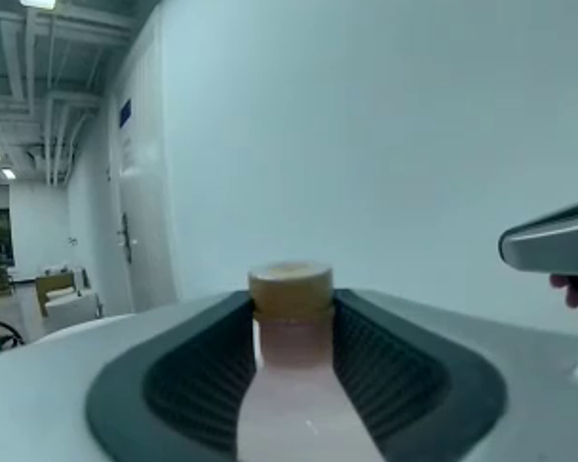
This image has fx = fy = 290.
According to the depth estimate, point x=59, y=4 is 36.7 inches from the camera.
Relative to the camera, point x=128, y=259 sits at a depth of 69.6 inches.
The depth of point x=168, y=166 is 42.7 inches.
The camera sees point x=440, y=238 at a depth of 17.1 inches.
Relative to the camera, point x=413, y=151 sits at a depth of 16.9 inches.
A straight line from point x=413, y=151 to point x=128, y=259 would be 72.8 inches long.
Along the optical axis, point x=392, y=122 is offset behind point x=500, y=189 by 3.4 inches.
